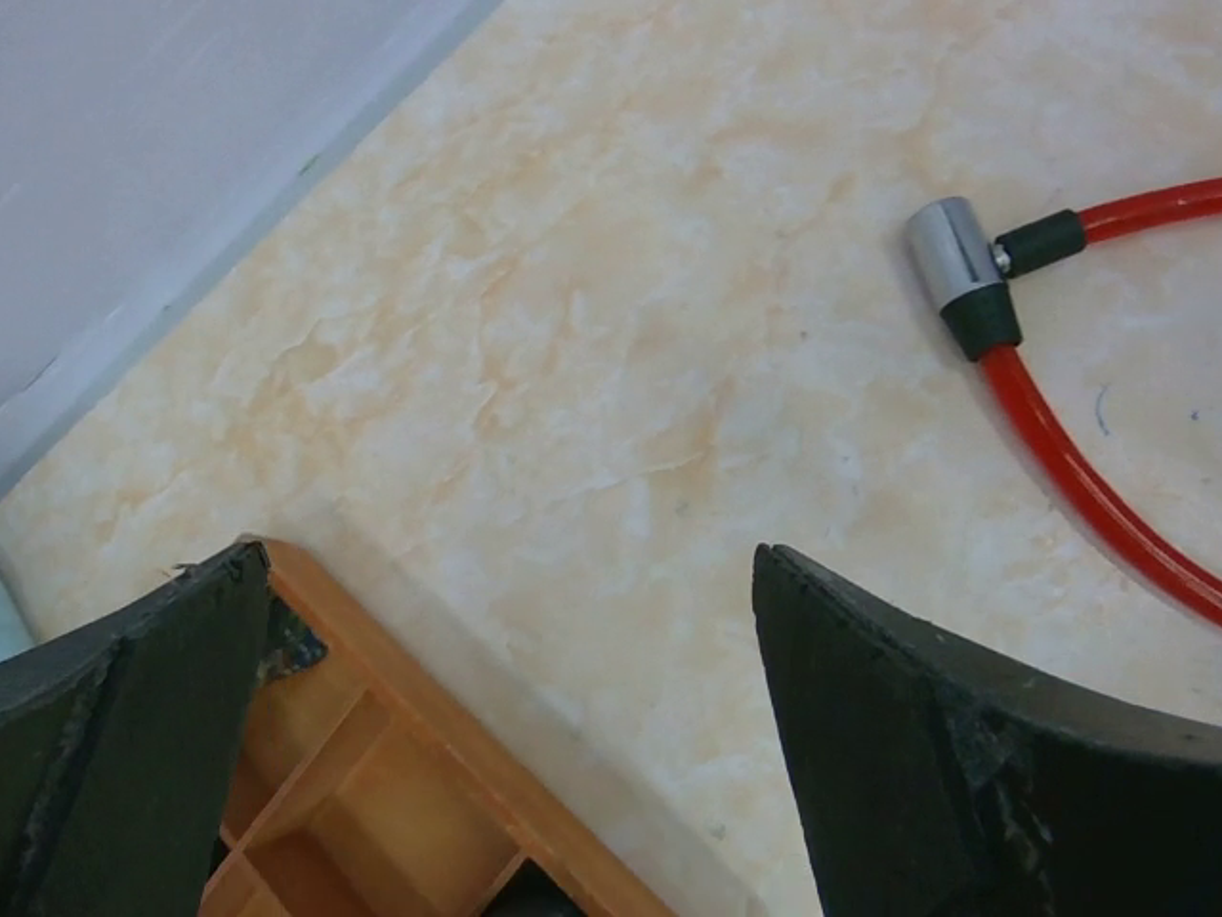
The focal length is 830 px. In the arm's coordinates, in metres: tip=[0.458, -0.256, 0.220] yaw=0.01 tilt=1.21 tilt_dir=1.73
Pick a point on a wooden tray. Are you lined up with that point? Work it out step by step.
Wooden tray: at (386, 820)
Where the gripper would land if it went straight down: (693, 651)
Gap right in the image ≈ -0.131 m
Gap up in the image ≈ -0.066 m
Image right, in the arm's axes = (cos(yaw), sin(yaw)) = (cos(0.01), sin(0.01)) = (1.000, 0.010)
Image up, in the arm's axes = (-sin(yaw), cos(yaw)) = (-0.010, 1.000)
Move = gap right × image right + gap up × image up = -0.131 × (1.000, 0.010) + (-0.066) × (-0.010, 1.000) = (-0.130, -0.067) m
Target = tip + move = (0.458, -0.256) + (-0.130, -0.067) = (0.328, -0.323) m
Length of the move = √((-0.130)² + (-0.067)²) = 0.146 m
Lined up (within 0.02 m)? 0.146 ≥ 0.02, so no
